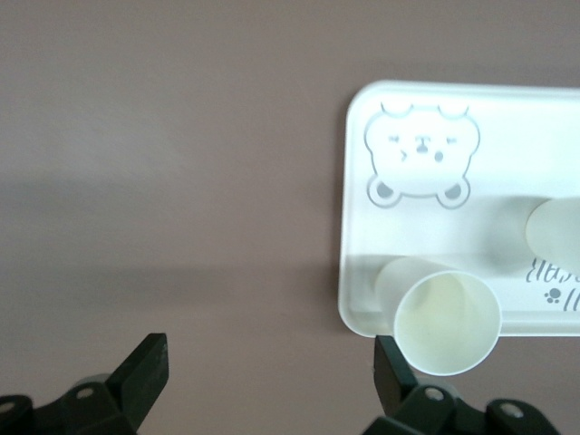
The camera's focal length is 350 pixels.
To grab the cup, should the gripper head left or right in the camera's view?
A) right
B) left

A

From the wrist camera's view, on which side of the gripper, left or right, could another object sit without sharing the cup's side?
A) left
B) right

A

